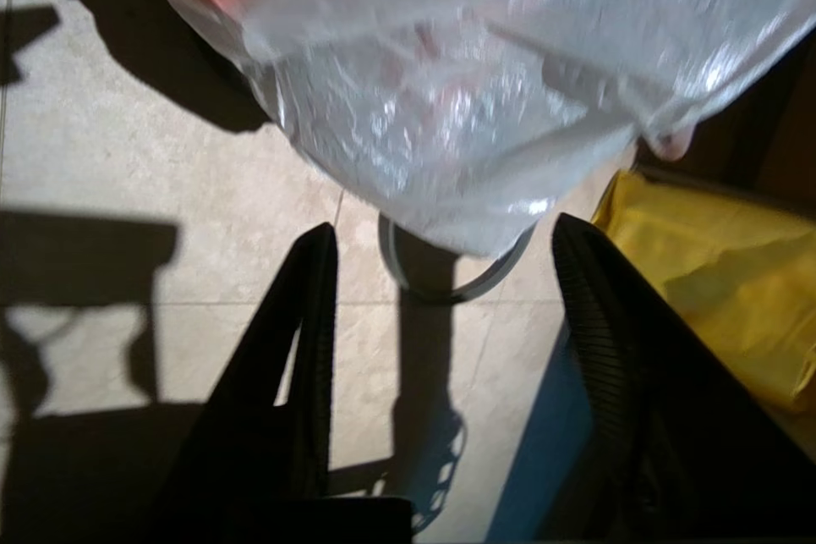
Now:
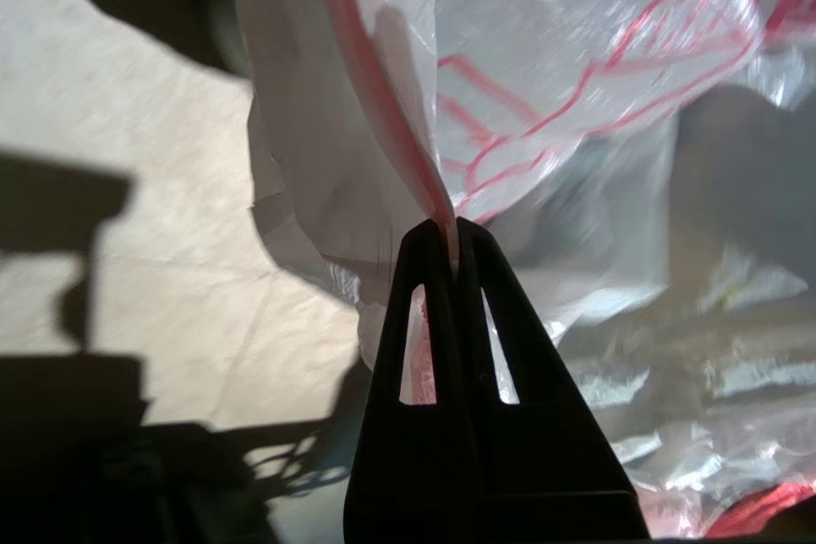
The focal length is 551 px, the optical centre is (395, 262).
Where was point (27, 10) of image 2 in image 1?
[79, 87]
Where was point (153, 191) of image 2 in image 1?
[197, 233]
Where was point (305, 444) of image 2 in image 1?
[377, 489]
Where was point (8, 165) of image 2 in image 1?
[74, 224]
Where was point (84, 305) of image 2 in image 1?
[151, 353]
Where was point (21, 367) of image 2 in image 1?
[101, 424]
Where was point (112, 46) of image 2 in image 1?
[148, 108]
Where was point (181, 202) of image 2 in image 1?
[222, 241]
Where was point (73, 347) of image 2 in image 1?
[145, 397]
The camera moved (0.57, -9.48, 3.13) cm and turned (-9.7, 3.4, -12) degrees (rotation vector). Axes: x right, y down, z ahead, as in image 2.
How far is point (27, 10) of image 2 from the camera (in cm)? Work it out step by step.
Match in image 1: (79, 87)
Lens distortion: small
Corrected for the turn = (79, 87) rotated by (9.7, -3.4, 12) degrees = (64, -107)
Parallax in y = -107 − 10 = -117 px
Pixels from centre = -107 − 262 = -369 px
Depth = (focal length × move down − pixels from centre × move ahead) / parallax = (551 × (-9.48) − (-369) × 3.13) / (-117) = (-5223.48 − (-1154.97)) / (-117) = -4068.51 / (-117) = 34.8 cm
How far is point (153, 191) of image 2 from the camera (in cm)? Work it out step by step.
Match in image 1: (197, 233)
Lens distortion: small
Corrected for the turn = (197, 233) rotated by (9.7, -3.4, 12) degrees = (174, 90)
Parallax in y = 90 − 191 = -101 px
Pixels from centre = 90 − 262 = -172 px
Depth = (focal length × move down − pixels from centre × move ahead) / parallax = (551 × (-9.48) − (-172) × 3.13) / (-101) = (-5223.48 − (-538.36)) / (-101) = -4685.12 / (-101) = 46.4 cm
